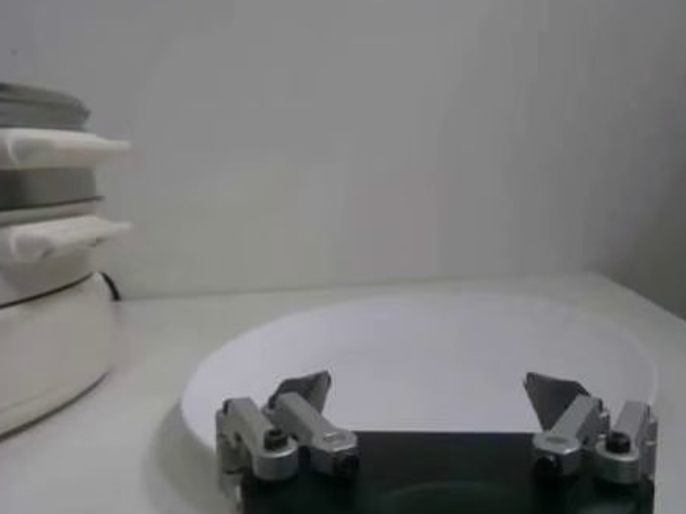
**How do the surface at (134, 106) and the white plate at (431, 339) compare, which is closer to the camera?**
white plate at (431, 339)

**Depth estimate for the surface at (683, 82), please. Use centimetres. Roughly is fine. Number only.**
68

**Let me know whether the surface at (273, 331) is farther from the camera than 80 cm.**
no

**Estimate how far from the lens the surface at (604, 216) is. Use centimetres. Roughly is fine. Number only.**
71

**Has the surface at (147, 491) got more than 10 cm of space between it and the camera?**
yes

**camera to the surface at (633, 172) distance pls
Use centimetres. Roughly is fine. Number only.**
70

